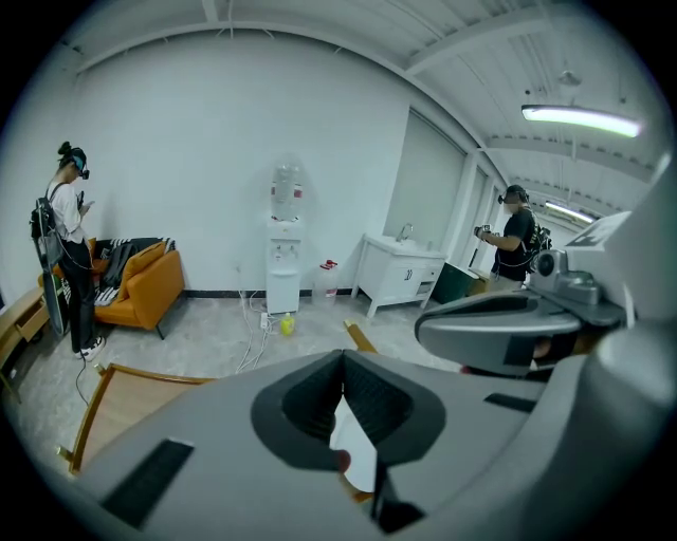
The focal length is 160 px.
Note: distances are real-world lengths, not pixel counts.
A straight line from the spot at pixel 196,315 to the spot at pixel 238,219 would be 95 cm long.
The distance from the camera to the spot at pixel 371,164 is 142 cm.
Weighing the spot at pixel 285,300 against the spot at pixel 460,245 for camera distance, the nearer is the spot at pixel 285,300.
Depth-wise, of the spot at pixel 462,203 and the spot at pixel 238,219, the nearer is the spot at pixel 238,219.
The camera sees the spot at pixel 286,263 at a depth of 127 cm.
The Euclidean distance from the spot at pixel 285,300 to the spot at pixel 371,164 measures 159 cm.
distance from the spot at pixel 286,263 to the spot at pixel 460,245 is roughly 334 cm
